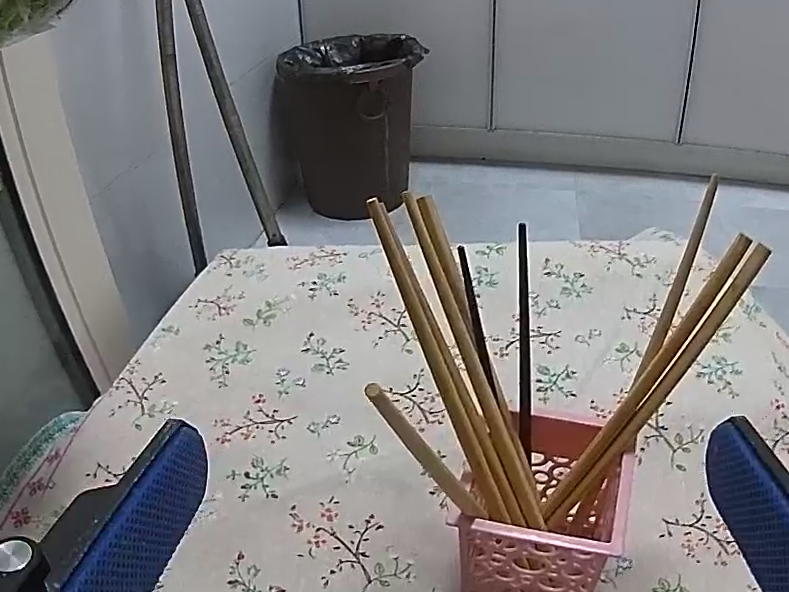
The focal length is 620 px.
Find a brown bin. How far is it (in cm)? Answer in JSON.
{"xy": [346, 91], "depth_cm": 101.3}
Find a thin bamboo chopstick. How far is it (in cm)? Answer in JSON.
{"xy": [462, 425], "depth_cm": 27.0}
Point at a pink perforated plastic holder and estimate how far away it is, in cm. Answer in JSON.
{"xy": [512, 570], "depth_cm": 27.2}
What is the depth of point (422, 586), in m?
0.32
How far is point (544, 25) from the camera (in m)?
1.16
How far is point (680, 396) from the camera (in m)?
0.42
